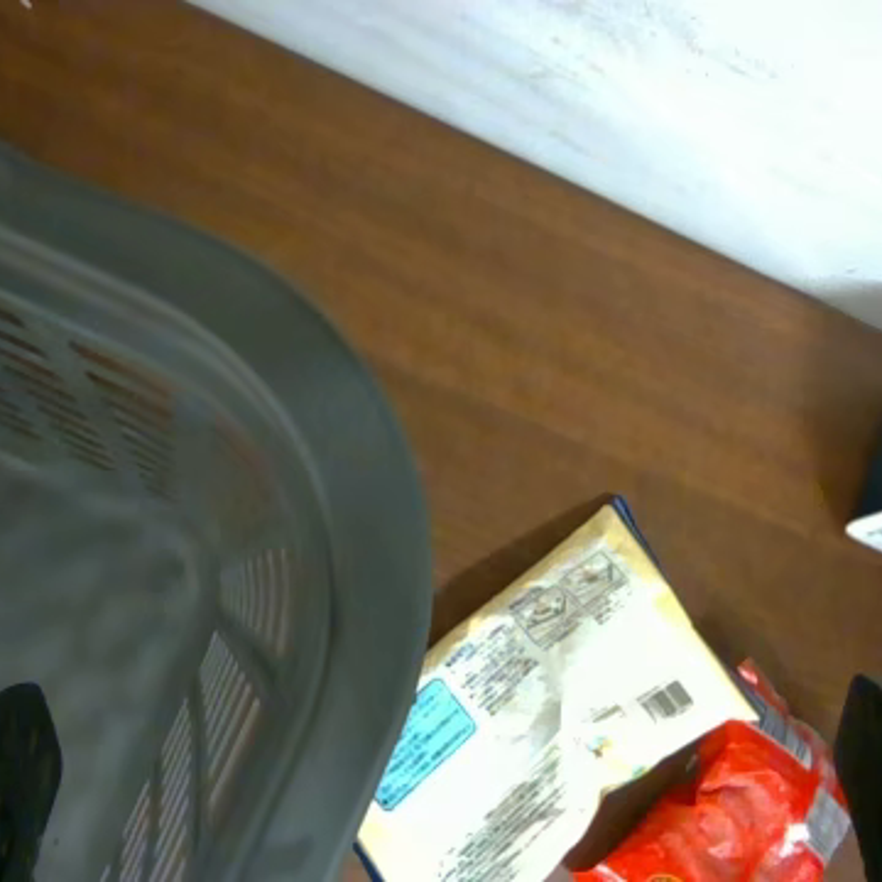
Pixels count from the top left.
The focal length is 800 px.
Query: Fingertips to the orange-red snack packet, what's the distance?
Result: roughly 15.5 inches
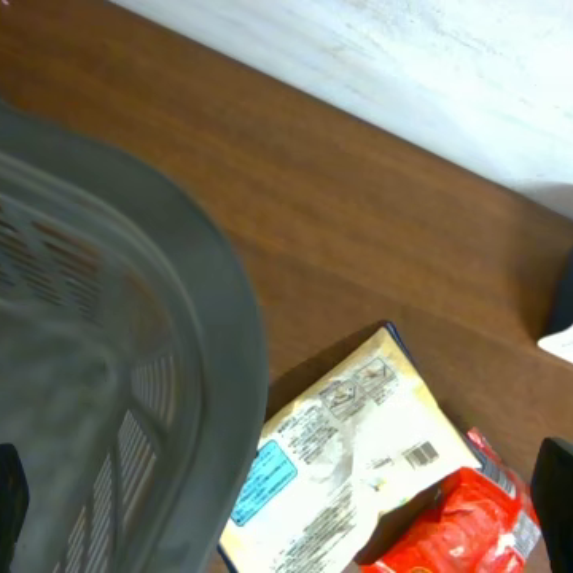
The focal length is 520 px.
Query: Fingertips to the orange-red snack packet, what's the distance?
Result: roughly 15.5 inches
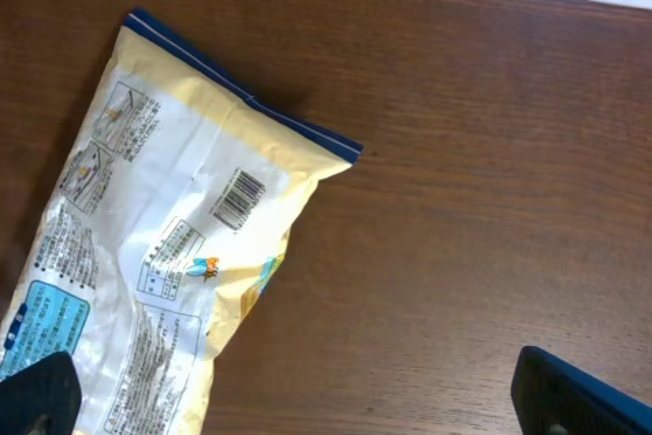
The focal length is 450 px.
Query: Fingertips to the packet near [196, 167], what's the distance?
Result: roughly 5.2 inches
